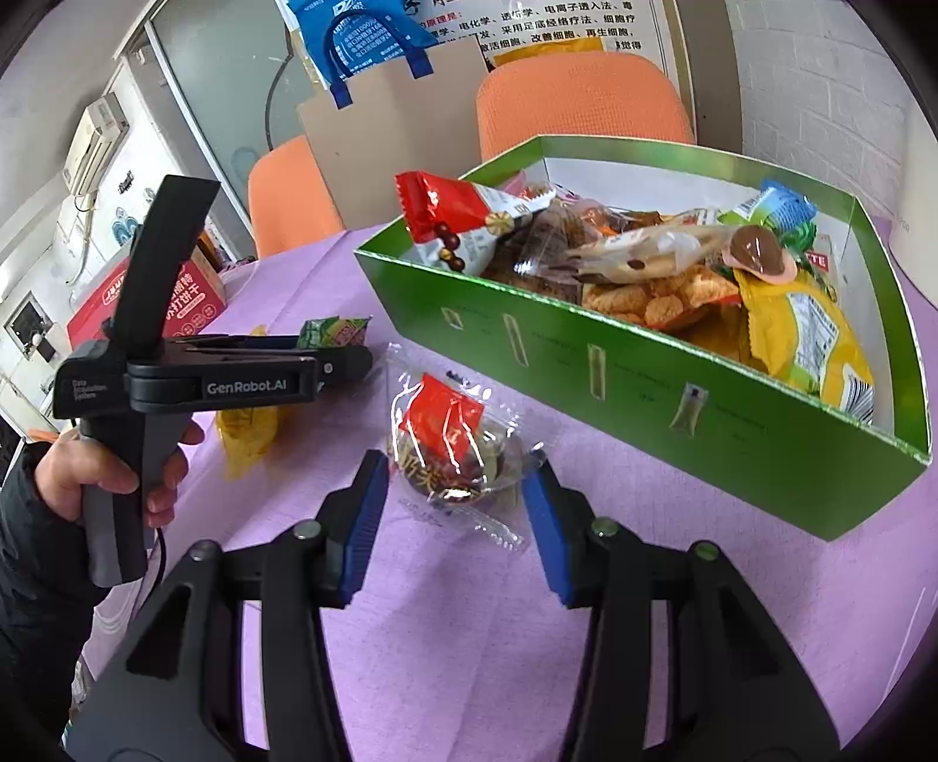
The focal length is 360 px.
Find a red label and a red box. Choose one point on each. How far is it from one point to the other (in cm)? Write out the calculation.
Red label: at (441, 416), depth ≈ 11.0 cm
Red box: at (197, 302), depth ≈ 37.7 cm
Offset in the image plane ≈ 34.1 cm
Depth offset = 37.7 - 11.0 = 26.7 cm
Straight-line distance = sqrt(offset in the image plane^2 + depth offset^2) = sqrt(34.1^2 + 26.7^2) = 43.3 cm
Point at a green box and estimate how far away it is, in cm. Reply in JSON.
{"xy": [740, 456], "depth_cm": 9.0}
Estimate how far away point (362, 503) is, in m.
0.086
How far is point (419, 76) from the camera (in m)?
0.517
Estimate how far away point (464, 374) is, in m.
0.197
